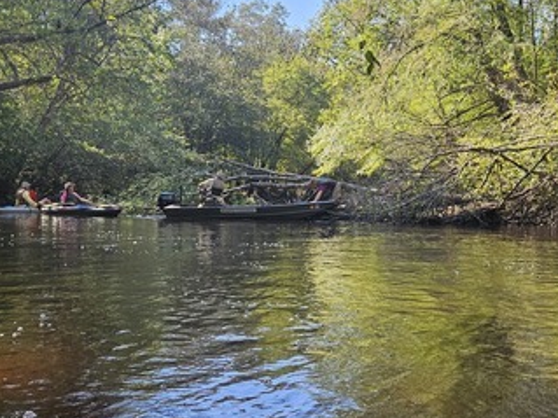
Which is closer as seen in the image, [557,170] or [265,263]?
[265,263]

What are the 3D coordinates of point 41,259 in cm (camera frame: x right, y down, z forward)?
(-388, 82, 1222)

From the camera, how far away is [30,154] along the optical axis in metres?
33.0

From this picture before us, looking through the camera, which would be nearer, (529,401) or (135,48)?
(529,401)

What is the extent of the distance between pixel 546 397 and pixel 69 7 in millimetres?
9434

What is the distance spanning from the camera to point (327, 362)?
17.7 ft

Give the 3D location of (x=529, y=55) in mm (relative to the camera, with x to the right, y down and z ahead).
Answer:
(6584, -4049, 18676)

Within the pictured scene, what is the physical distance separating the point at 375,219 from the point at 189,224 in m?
5.53

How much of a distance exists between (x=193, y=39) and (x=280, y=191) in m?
16.2

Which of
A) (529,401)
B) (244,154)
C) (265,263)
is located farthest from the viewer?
(244,154)

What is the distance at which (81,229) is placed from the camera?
19490mm

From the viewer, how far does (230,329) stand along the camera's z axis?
21.5 feet

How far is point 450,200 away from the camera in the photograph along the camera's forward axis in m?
19.7

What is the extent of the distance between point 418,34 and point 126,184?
2139 centimetres

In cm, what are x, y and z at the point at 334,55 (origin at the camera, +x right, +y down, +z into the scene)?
(164, -449, 2103)

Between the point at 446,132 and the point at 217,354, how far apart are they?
1437 cm

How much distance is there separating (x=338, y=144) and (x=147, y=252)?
833 cm

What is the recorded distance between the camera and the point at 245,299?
8085 mm

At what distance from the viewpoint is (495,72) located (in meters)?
19.1

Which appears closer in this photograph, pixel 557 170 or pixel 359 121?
pixel 557 170

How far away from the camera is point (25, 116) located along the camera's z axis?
99.7ft

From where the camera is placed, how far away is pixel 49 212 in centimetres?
2600

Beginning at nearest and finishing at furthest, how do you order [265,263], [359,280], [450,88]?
[359,280], [265,263], [450,88]
